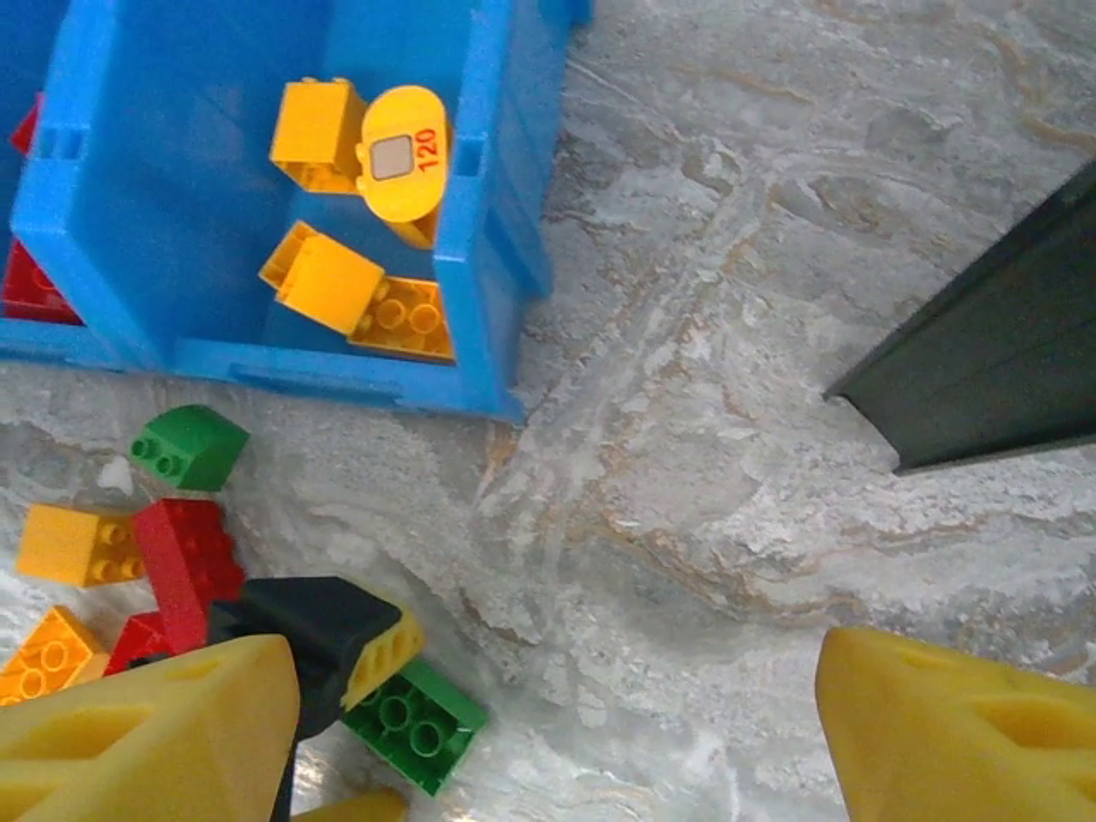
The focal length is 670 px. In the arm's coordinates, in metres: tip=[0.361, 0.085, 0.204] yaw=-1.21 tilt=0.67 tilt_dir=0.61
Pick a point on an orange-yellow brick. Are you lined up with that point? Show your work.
Orange-yellow brick: at (71, 547)
Where the gripper would land, going straight down: (645, 590)
Error right in the picture ≈ -0.249 m
Error up in the picture ≈ 0.021 m
Picture right, in the arm's axes = (cos(yaw), sin(yaw)) = (cos(-1.21), sin(-1.21)) = (0.353, -0.936)
Picture up, in the arm's axes = (-sin(yaw), cos(yaw)) = (0.936, 0.353)
Move = error right * picture right + error up * picture up = -0.249 * (0.353, -0.936) + 0.021 * (0.936, 0.353) = (-0.068, 0.240) m
New position = tip + move = (0.361, 0.085) + (-0.068, 0.240) = (0.293, 0.325) m
Length of the move = sqrt((-0.068)^2 + 0.240^2) = 0.249 m
Lined up (within 0.02 m)? 0.249 >= 0.02, so no
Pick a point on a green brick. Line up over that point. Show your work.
Green brick: at (189, 446)
Where the gripper would land, going straight down: (645, 590)
Error right in the picture ≈ -0.196 m
Error up in the picture ≈ 0.064 m
Picture right, in the arm's axes = (cos(yaw), sin(yaw)) = (cos(-1.21), sin(-1.21)) = (0.353, -0.936)
Picture up, in the arm's axes = (-sin(yaw), cos(yaw)) = (0.936, 0.353)
Move = error right * picture right + error up * picture up = -0.196 * (0.353, -0.936) + 0.064 * (0.936, 0.353) = (-0.009, 0.206) m
New position = tip + move = (0.361, 0.085) + (-0.009, 0.206) = (0.352, 0.291) m
Length of the move = sqrt((-0.009)^2 + 0.206^2) = 0.206 m
Already lined up (within 0.02 m)? 0.206 >= 0.02, so no
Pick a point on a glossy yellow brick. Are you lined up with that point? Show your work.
Glossy yellow brick: at (321, 115)
Where the gripper would land, going straight down: (645, 590)
Error right in the picture ≈ -0.130 m
Error up in the picture ≈ 0.208 m
Picture right, in the arm's axes = (cos(yaw), sin(yaw)) = (cos(-1.21), sin(-1.21)) = (0.353, -0.936)
Picture up, in the arm's axes = (-sin(yaw), cos(yaw)) = (0.936, 0.353)
Move = error right * picture right + error up * picture up = -0.130 * (0.353, -0.936) + 0.208 * (0.936, 0.353) = (0.149, 0.195) m
New position = tip + move = (0.361, 0.085) + (0.149, 0.195) = (0.510, 0.280) m
Length of the move = sqrt(0.149^2 + 0.195^2) = 0.245 m
Lined up (within 0.02 m)? 0.245 >= 0.02, so no
